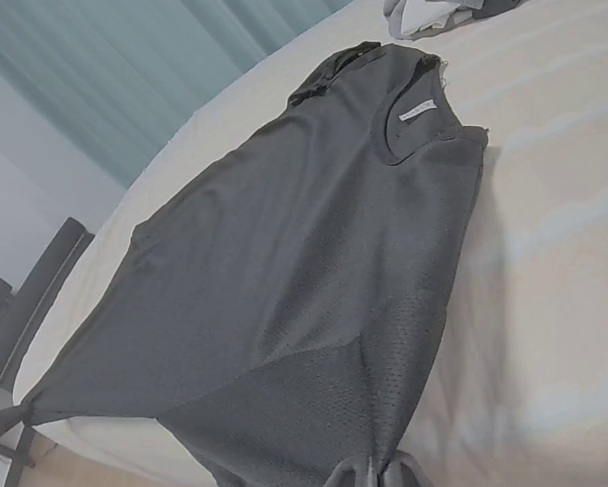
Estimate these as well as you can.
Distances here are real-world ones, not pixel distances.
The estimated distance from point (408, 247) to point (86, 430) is 408 mm.
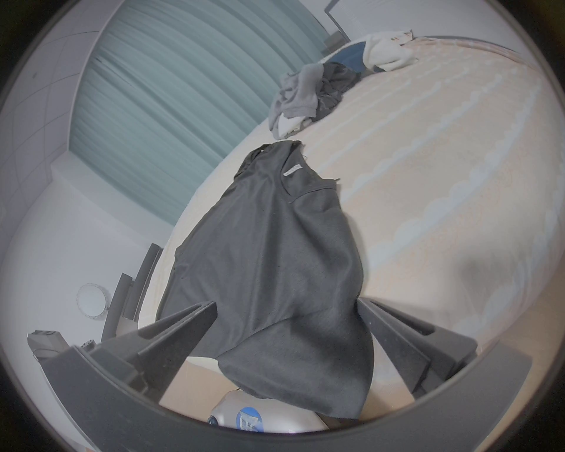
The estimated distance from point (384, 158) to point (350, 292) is 143 mm.
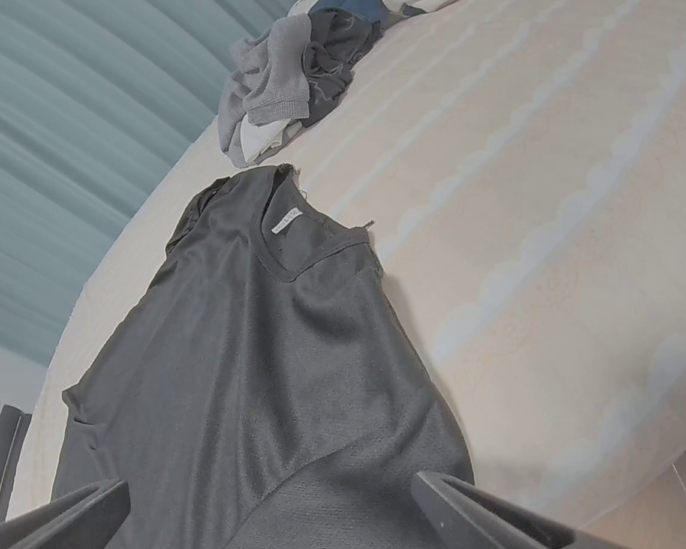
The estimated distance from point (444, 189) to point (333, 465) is 176 mm.
